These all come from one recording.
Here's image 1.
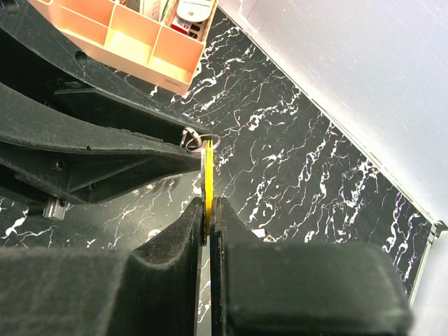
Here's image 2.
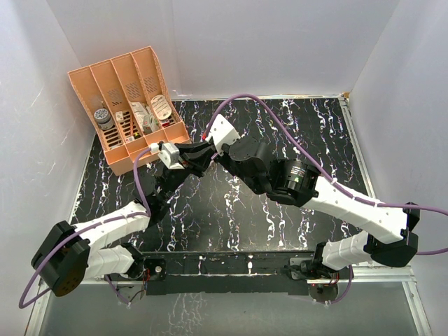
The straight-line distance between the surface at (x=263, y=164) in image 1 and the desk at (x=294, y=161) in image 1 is 8.1 centimeters.
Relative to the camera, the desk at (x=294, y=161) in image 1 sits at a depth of 61.6 centimeters.
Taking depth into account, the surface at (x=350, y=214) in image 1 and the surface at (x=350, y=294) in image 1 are 66.0 centimeters apart.
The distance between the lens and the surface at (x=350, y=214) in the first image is 63.1 centimeters.
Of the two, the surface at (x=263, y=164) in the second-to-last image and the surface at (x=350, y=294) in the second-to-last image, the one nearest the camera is the surface at (x=350, y=294) in the second-to-last image.
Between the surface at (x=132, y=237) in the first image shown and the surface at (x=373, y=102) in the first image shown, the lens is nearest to the surface at (x=132, y=237) in the first image shown.
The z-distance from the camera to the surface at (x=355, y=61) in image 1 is 60.2 centimeters.
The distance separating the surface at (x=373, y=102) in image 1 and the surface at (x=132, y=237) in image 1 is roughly 59.9 centimeters.
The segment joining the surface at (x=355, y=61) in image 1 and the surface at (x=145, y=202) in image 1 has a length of 53.4 centimeters.
